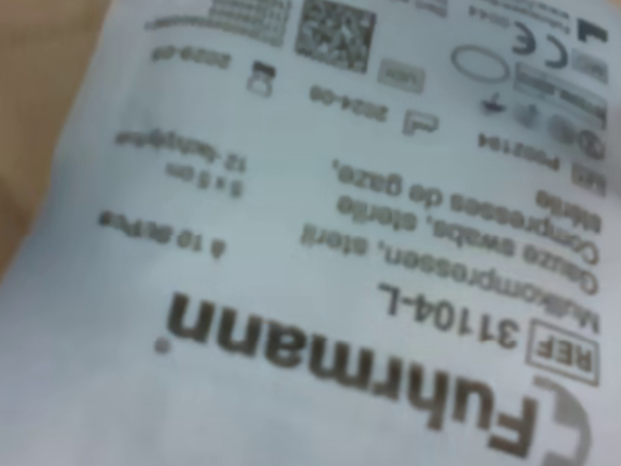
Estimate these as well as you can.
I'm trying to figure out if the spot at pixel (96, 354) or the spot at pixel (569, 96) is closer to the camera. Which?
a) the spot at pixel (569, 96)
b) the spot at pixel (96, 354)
b
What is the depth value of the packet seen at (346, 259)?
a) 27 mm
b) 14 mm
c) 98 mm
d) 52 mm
c
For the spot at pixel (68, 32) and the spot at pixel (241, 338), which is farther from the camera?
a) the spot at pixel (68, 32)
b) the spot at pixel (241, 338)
a
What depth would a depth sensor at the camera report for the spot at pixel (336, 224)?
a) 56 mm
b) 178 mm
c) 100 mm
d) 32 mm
c
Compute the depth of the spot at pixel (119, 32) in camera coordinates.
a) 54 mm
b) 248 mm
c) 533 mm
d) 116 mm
d
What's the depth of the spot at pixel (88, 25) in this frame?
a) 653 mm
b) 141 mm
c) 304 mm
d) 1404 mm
b
